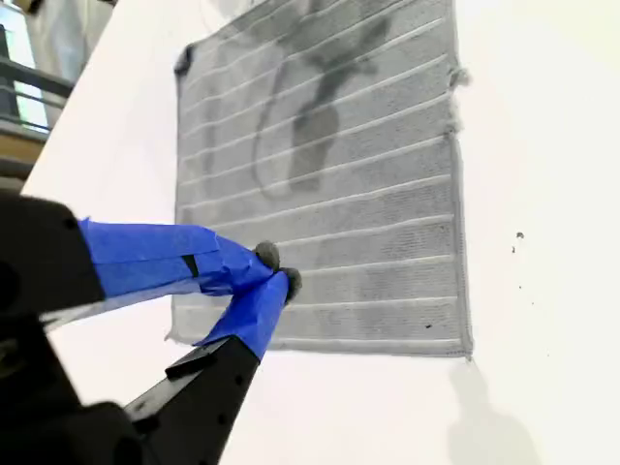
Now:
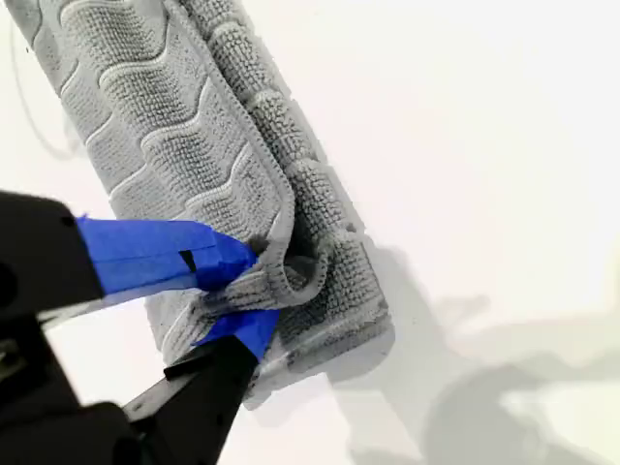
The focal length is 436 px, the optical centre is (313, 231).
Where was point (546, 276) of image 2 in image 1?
[376, 363]
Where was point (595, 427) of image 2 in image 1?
[372, 437]
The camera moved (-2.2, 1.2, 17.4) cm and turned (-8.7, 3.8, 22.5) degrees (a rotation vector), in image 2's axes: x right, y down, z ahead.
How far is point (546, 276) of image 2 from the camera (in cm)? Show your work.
In image 1: (376, 363)
Lens distortion: small
Without the rotation = (376, 363) rotated by (8.7, -3.8, -22.5) degrees = (377, 267)
Disparity in x = 377 - 546 = -169 px
Pixels from centre = 377 - 313 = 64 px
Depth = (focal length * move right - pixels from centre * move ahead) / disparity = (436 * (-2.2) - 64 * 17.4) / (-169) = (-959.2 - 1113.6) / (-169) = -2072.8 / (-169) = 12.3 cm
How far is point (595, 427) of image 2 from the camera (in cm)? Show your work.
In image 1: (372, 437)
Lens distortion: small
Without the rotation = (372, 437) rotated by (8.7, -3.8, -22.5) degrees = (398, 331)
Disparity in x = 398 - 595 = -197 px
Pixels from centre = 398 - 313 = 85 px
Depth = (focal length * move right - pixels from centre * move ahead) / disparity = (436 * (-2.2) - 85 * 17.4) / (-197) = (-959.2 - 1479) / (-197) = -2438.2 / (-197) = 12.4 cm
